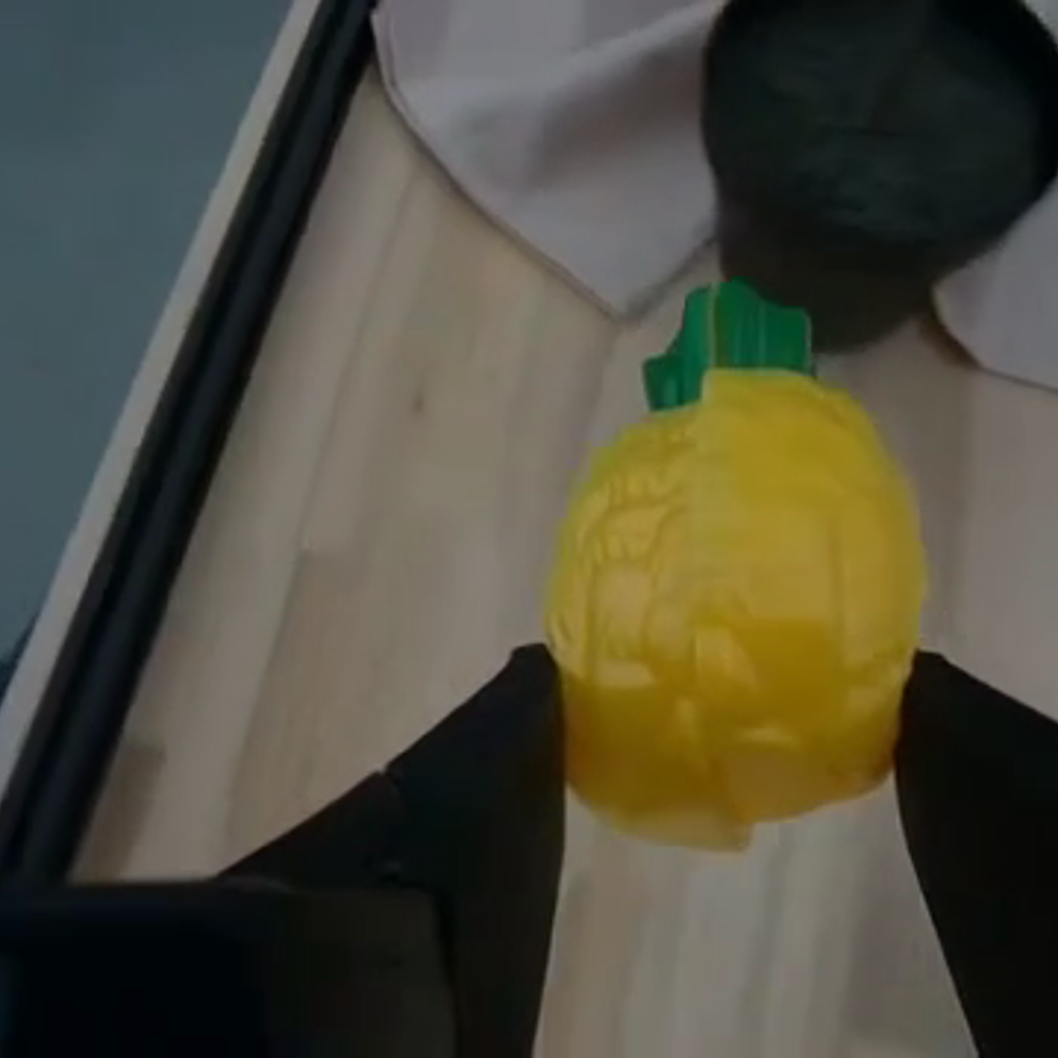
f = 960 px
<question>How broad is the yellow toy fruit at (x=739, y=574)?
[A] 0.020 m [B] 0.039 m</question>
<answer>B</answer>
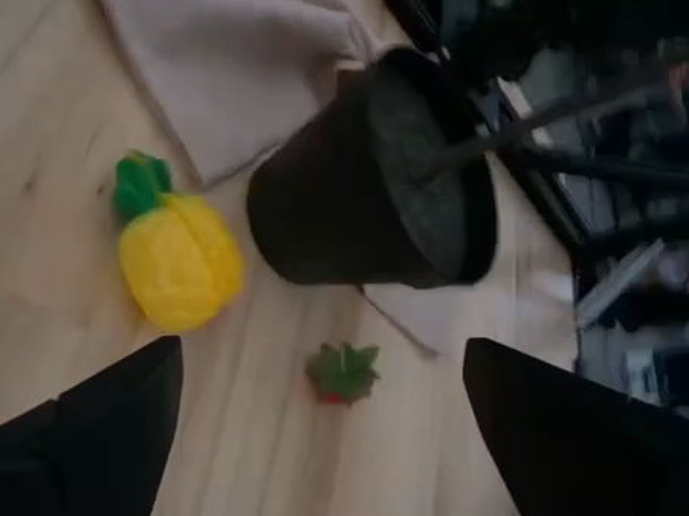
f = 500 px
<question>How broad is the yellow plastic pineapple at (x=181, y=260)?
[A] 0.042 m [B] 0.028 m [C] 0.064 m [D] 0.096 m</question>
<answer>A</answer>
